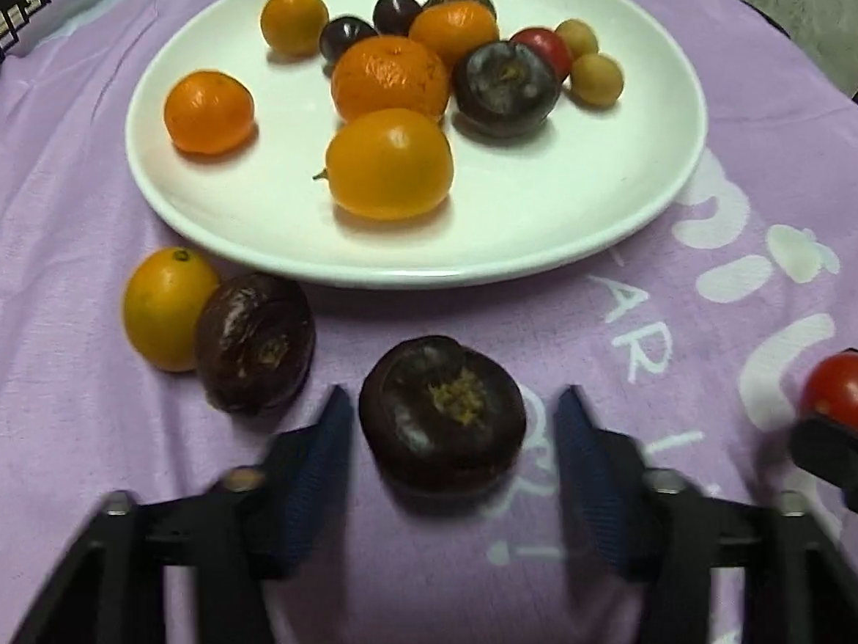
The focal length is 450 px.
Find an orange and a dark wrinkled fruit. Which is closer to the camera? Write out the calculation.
Orange: pixel (385, 72), depth: about 14.7 cm
Dark wrinkled fruit: pixel (442, 413), depth: about 10.1 cm
Comparison: 10.1 < 14.7
Closer: dark wrinkled fruit
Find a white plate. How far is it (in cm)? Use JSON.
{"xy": [548, 201], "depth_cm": 16.1}
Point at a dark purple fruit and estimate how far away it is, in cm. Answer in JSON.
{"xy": [503, 85], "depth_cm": 16.0}
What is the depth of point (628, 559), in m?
0.063
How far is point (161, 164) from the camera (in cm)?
13.8
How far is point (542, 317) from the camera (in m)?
0.143
